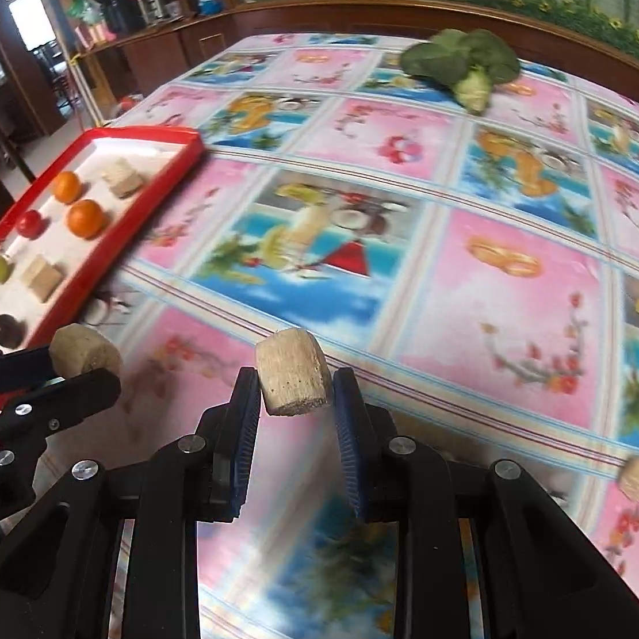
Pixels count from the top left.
Operator: width check, the beige chunk @ column 296, row 385 vs 50 mm: is it wider
Yes or no?
Robot: No
Operator: distance from camera to the beige chunk @ column 296, row 385? Tell me briefly.
Robot: Around 108 mm.
Operator: Tell me the distance from the camera to the red fruit @ column 31, row 224. Answer in a sentence.
Robot: I'd say 286 mm.
Operator: Let me know the depth of the red-rimmed white tray. Answer in a sentence.
Robot: It's about 339 mm away.
Operator: How far is the red-rimmed white tray @ column 159, row 152 located from the red fruit @ column 31, row 224? Tell me briefly.
Robot: Around 157 mm, point to point.
